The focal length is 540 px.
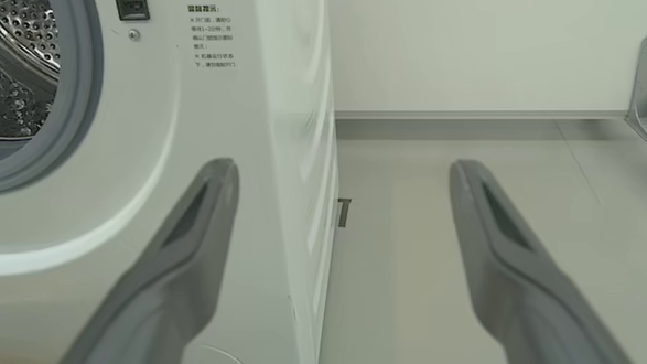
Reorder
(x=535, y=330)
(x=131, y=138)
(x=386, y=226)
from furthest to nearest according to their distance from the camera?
(x=386, y=226)
(x=131, y=138)
(x=535, y=330)

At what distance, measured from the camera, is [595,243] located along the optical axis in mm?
871

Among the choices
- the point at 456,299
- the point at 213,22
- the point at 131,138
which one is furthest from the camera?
the point at 456,299

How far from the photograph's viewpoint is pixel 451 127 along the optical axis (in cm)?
128.1

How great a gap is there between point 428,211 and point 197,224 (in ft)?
3.003

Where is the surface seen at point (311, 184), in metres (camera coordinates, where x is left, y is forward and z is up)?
(0.016, 0.637, -0.003)

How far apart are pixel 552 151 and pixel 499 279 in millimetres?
1149

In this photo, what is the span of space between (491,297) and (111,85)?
0.396m

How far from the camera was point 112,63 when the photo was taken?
1.357 feet

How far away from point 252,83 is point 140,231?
170 millimetres

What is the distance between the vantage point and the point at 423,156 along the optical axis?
1.164 meters

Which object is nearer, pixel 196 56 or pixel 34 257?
pixel 196 56

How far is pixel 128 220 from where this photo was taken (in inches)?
18.29

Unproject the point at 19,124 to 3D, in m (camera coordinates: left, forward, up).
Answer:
(0.318, 0.558, 0.061)

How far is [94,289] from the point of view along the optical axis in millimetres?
514

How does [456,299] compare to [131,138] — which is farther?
[456,299]

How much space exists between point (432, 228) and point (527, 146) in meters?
0.383

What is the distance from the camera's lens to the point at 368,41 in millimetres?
1074

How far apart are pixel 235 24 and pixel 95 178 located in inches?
7.79

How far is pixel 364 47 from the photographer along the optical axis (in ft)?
3.547

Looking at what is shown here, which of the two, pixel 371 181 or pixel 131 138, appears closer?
pixel 131 138

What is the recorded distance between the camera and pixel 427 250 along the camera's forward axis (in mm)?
885

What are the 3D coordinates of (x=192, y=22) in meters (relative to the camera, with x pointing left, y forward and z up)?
(0.092, 0.373, 0.111)
